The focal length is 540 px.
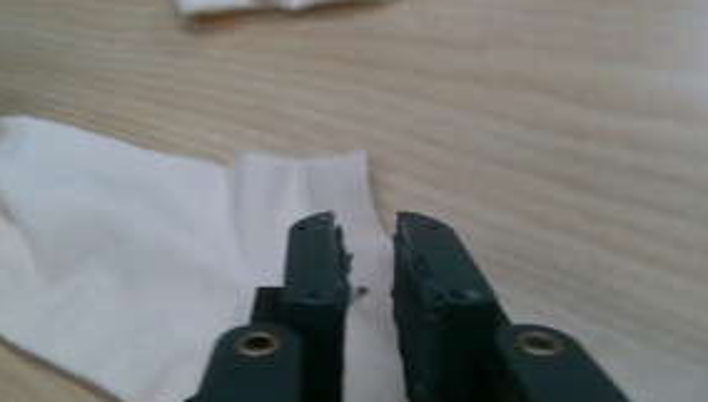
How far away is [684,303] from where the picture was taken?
4.78 inches

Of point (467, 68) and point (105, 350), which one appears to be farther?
point (467, 68)

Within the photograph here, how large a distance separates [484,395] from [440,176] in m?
0.089

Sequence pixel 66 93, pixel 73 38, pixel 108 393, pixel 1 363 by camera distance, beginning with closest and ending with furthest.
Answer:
pixel 108 393 < pixel 1 363 < pixel 66 93 < pixel 73 38

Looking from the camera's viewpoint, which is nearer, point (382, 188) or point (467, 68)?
point (382, 188)

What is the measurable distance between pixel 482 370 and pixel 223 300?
0.270 ft

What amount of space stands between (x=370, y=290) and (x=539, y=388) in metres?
0.066

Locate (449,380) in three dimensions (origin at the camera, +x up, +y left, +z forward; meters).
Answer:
(-0.025, -0.013, 0.074)

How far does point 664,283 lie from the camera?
125mm

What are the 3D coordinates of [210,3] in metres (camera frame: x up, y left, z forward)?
(0.081, 0.059, 0.224)

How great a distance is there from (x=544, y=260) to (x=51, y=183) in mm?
159

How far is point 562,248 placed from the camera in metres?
0.135

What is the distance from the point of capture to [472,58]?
7.15 inches

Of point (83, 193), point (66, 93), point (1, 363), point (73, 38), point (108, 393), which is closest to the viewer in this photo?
point (108, 393)

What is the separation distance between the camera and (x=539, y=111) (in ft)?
0.533

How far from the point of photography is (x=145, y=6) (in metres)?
0.254

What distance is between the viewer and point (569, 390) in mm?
61

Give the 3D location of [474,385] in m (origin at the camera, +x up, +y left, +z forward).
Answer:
(-0.026, -0.017, 0.075)

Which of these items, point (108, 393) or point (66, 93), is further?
point (66, 93)

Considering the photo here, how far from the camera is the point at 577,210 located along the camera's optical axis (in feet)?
0.461

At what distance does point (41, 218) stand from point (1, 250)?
0.019m

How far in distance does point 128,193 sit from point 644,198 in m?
0.149

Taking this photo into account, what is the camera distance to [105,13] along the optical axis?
0.852 feet
